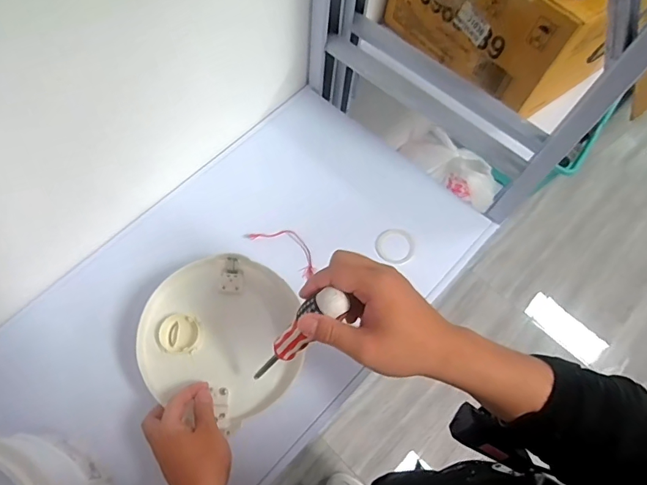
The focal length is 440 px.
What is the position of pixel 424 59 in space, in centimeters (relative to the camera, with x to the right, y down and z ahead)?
(16.1, -29.7, 73.0)

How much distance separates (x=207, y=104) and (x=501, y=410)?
1.894 feet

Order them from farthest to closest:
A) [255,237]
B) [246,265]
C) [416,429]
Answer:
[416,429], [255,237], [246,265]

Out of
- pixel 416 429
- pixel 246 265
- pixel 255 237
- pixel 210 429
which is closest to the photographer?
pixel 210 429

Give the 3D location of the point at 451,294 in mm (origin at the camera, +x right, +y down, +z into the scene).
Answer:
(513, 212, 1814)

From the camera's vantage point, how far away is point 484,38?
2.310 ft

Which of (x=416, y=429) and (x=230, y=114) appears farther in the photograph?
(x=416, y=429)

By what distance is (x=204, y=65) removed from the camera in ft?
2.120

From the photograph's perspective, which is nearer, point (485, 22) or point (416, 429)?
point (485, 22)

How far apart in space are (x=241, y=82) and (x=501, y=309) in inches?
52.72

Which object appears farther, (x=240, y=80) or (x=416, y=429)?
(x=416, y=429)

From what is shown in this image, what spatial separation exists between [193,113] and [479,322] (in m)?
1.430

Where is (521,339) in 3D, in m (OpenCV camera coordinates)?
(0.723, 0.356, 1.664)

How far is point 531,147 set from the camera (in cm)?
63.9

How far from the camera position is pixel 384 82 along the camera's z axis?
68.9 cm

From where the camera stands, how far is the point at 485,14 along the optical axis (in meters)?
0.681

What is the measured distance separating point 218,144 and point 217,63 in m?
0.128

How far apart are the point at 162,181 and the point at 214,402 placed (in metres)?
0.364

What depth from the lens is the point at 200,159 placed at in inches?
28.26

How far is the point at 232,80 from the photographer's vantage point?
67.5cm

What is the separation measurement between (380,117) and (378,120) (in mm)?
14

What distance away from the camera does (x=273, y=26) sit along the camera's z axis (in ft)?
2.119

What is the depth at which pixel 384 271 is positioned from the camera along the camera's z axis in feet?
1.233
